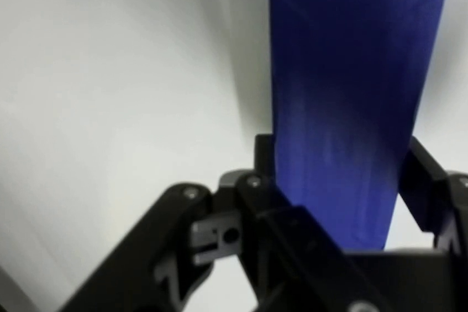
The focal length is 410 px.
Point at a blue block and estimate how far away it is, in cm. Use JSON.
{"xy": [351, 97], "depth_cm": 14.1}
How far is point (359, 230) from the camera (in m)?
0.173
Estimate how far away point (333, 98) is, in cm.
14.2
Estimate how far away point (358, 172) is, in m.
0.159
